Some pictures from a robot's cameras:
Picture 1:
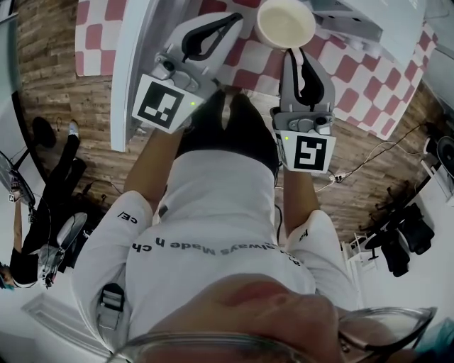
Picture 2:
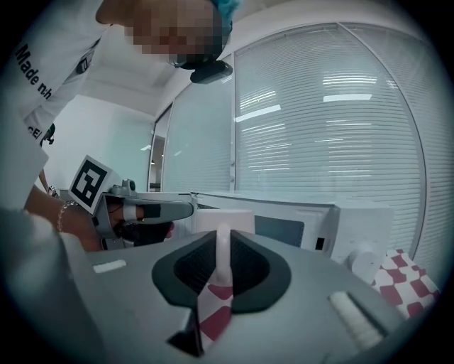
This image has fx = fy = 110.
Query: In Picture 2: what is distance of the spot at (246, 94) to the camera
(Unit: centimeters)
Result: About 64.8 cm.
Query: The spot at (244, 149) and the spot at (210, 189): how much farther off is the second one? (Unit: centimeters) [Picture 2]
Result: About 16.2 cm.
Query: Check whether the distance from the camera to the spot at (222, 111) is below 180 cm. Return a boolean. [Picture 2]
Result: True
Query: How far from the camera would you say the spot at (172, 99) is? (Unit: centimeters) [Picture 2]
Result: About 158.5 cm.
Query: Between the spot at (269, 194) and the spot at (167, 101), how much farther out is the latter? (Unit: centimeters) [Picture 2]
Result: About 125.8 cm.
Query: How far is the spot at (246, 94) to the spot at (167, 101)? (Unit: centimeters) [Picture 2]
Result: About 209.2 cm.
